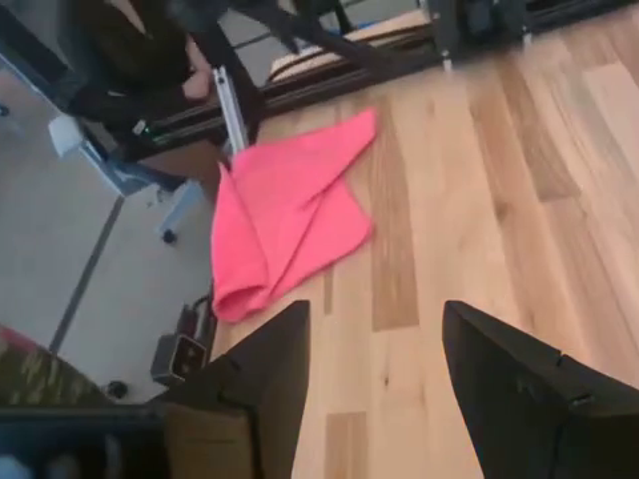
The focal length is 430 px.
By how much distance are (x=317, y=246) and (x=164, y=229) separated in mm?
1520

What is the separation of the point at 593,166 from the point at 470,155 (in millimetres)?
127

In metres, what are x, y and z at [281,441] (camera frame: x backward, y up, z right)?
(-0.075, -0.035, -0.007)

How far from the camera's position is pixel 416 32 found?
2.221ft

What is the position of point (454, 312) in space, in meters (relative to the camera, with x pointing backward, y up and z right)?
(-0.098, -0.017, 0.031)

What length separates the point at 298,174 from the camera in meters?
0.576

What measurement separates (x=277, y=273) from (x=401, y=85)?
341 mm

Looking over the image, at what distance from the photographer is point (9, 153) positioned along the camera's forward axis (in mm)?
3225

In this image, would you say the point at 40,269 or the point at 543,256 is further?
the point at 40,269

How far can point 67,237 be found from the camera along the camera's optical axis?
2208 mm

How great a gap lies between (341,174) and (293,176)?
0.066 m

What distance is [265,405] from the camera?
0.211ft

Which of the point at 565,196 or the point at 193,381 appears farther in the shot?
the point at 565,196

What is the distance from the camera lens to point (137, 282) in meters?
1.765

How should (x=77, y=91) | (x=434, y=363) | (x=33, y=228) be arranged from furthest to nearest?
(x=33, y=228)
(x=77, y=91)
(x=434, y=363)

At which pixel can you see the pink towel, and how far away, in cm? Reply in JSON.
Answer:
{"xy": [288, 220], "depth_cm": 53.9}

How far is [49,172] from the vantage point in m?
2.777

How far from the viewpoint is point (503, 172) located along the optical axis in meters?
0.464
